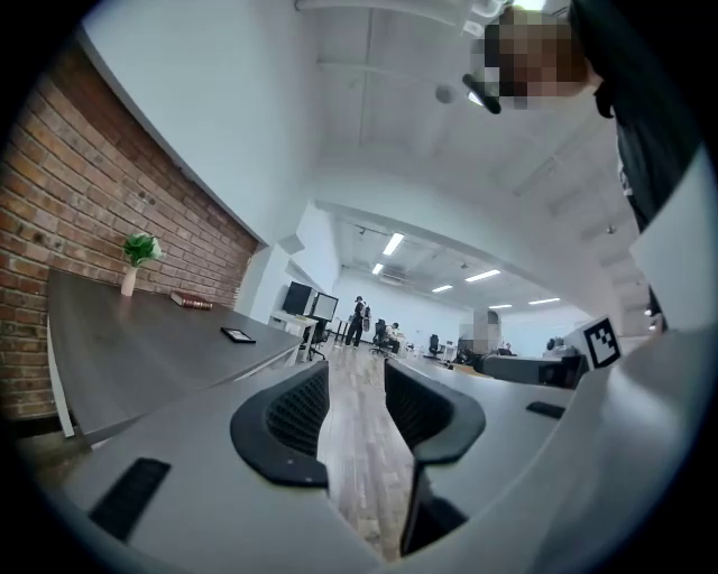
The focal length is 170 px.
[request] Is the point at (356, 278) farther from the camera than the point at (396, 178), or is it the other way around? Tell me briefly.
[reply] The point at (356, 278) is further away.
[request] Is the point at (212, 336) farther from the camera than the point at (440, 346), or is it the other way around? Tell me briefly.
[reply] The point at (440, 346) is further away.
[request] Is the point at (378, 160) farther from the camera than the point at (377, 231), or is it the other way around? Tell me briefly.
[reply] The point at (377, 231) is further away.
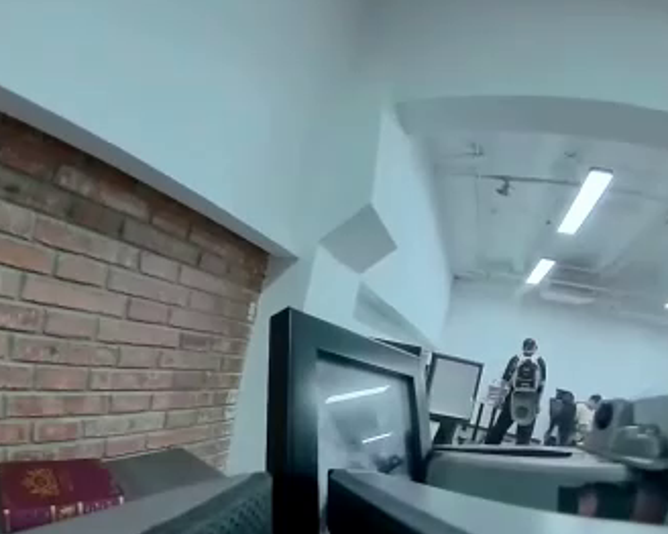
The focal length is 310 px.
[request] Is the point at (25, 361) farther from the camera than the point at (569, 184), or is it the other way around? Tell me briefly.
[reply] The point at (569, 184) is further away.
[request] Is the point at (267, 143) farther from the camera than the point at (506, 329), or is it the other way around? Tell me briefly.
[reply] The point at (506, 329) is further away.
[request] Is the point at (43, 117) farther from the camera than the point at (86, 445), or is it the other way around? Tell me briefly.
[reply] The point at (86, 445) is further away.
